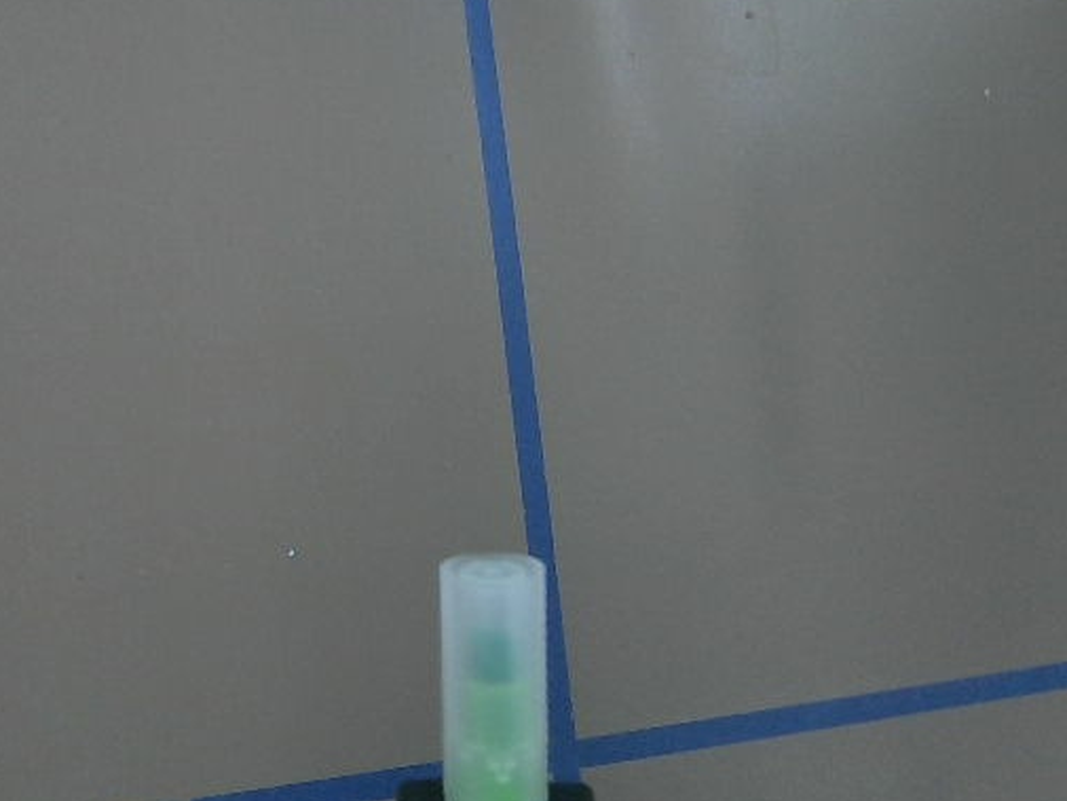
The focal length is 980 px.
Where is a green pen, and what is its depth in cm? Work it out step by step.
Pixel: (495, 706)
Opposite edges: (442, 685), (545, 682)
Apparent span = sqrt((545 - 442)^2 + (685 - 682)^2) = 103 px
Actual span ≈ 1.6 cm
Depth = focal length * actual span / apparent span = 980 * 1.6 / 103 = 15.2 cm
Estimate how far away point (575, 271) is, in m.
0.39
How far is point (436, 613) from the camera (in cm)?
35.8
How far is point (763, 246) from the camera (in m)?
0.41
